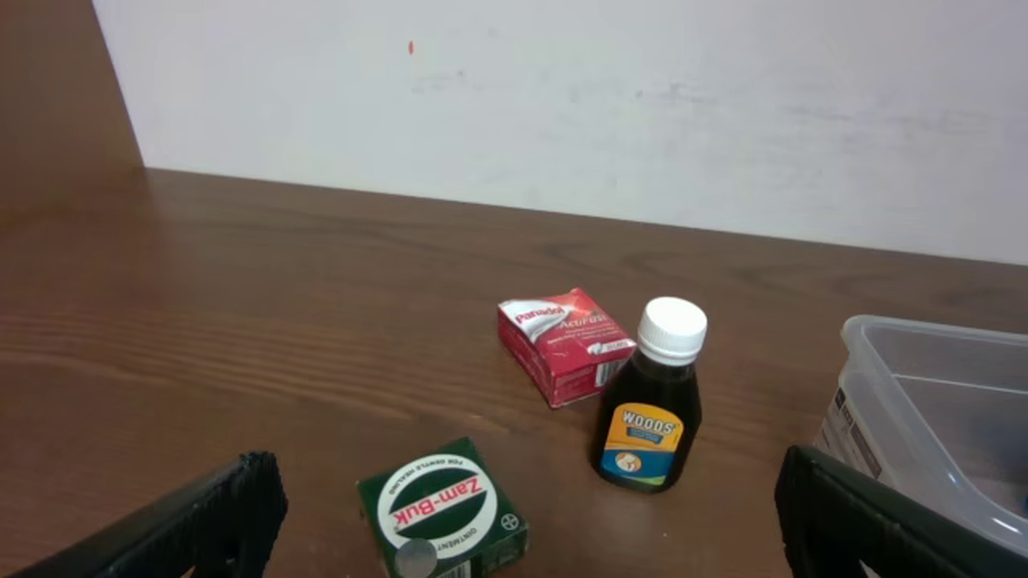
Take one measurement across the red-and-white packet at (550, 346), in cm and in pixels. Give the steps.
True span ≈ 7.1 cm
Edges: (523, 367), (601, 309)
Span in pixels = √((601 - 523)² + (367 - 309)²) = 97 px
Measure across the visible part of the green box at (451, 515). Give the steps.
True span ≈ 6.0 cm
Edges: (380, 546), (503, 494)
Span in pixels = √((503 - 380)² + (546 - 494)²) = 134 px
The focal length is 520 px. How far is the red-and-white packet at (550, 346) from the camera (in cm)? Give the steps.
Depth = focal length · true span / span in pixels = 520 · 7.1 / 97 = 38.1 cm
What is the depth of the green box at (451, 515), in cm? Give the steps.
Depth = focal length · true span / span in pixels = 520 · 6.0 / 134 = 23.3 cm
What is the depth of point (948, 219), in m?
0.560
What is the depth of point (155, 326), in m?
0.387
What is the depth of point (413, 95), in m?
0.564
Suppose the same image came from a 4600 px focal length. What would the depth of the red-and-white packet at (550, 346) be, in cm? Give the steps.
Depth = focal length · true span / span in pixels = 4600 · 7.1 / 97 = 336.7 cm
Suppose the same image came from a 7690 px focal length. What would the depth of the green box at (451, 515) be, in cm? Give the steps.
Depth = focal length · true span / span in pixels = 7690 · 6.0 / 134 = 344.3 cm
